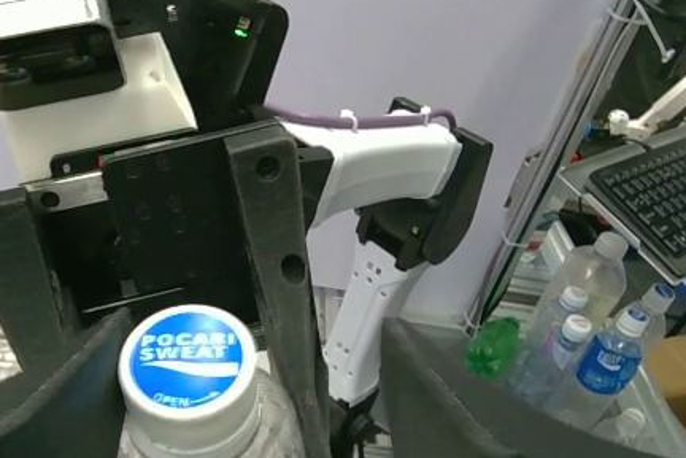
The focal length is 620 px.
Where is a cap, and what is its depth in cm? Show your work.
Position in the image: (186, 371)
Edge pixels: (123, 390), (256, 386)
Size in pixels = sqrt((256 - 123)**2 + (390 - 386)**2) = 133 px
Physical size ~ 2.8 cm
Depth = focal length * physical size / size in pixels = 620 * 2.8 / 133 = 13.1 cm
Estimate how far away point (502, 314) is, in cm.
106.1
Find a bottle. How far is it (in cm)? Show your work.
Position in the image: (608, 363)
Edge pixels: (585, 355), (627, 384)
Size in pixels = sqrt((627 - 585)**2 + (384 - 355)**2) = 51 px
Physical size ~ 6.5 cm
Depth = focal length * physical size / size in pixels = 620 * 6.5 / 51 = 79.0 cm
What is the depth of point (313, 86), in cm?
81.1
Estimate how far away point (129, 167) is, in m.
0.195
